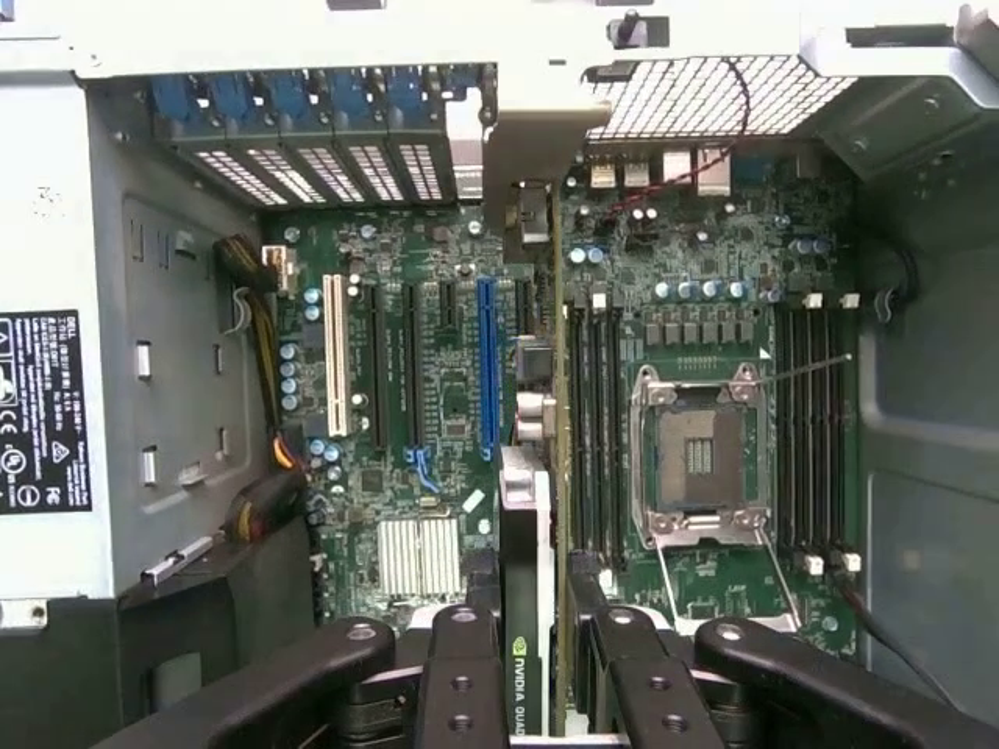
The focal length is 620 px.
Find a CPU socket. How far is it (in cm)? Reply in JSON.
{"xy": [698, 433], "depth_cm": 34.2}
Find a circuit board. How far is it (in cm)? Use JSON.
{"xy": [403, 484], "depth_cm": 34.2}
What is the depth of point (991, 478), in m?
0.257
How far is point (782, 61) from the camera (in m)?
0.228
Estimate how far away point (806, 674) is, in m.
0.088
